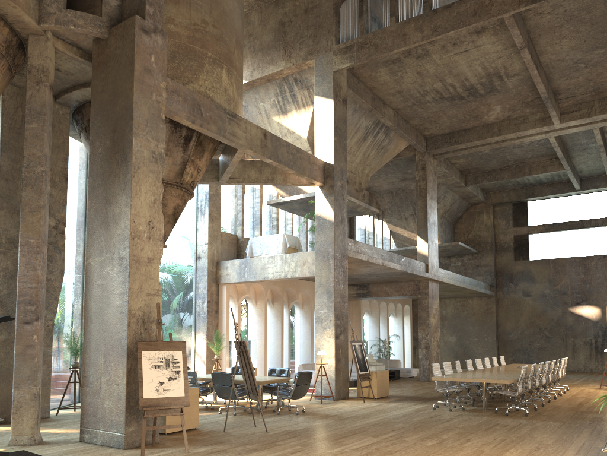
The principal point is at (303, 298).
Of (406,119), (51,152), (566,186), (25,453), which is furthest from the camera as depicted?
(566,186)

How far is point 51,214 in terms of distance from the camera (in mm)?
10360

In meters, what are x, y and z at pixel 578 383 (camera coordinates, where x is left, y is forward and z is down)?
(-9.80, 18.54, 3.03)

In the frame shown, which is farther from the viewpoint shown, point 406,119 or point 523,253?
point 523,253

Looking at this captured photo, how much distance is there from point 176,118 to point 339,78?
6.32 metres

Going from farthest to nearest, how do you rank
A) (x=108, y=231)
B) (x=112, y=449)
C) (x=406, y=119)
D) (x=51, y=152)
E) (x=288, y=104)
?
(x=406, y=119)
(x=288, y=104)
(x=51, y=152)
(x=108, y=231)
(x=112, y=449)

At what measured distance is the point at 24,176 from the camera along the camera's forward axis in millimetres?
8010

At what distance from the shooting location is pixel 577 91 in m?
16.4

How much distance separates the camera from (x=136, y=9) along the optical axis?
323 inches

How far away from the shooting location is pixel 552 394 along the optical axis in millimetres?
13757

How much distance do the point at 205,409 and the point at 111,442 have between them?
4.13 m

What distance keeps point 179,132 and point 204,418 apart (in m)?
5.88

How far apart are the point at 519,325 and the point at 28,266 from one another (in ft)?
80.0

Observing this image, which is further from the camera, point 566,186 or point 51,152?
point 566,186

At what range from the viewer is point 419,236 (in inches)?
793

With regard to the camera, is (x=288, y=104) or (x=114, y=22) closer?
(x=114, y=22)

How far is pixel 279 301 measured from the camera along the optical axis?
18.9m

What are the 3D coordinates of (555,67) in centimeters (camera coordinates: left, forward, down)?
(-726, 1502, -664)

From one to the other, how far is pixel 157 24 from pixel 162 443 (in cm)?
654

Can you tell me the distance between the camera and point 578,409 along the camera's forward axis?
38.5ft

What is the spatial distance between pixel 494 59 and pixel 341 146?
4982mm

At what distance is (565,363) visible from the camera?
1593 centimetres

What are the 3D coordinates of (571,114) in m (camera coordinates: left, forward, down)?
(-8.94, 17.41, -6.15)
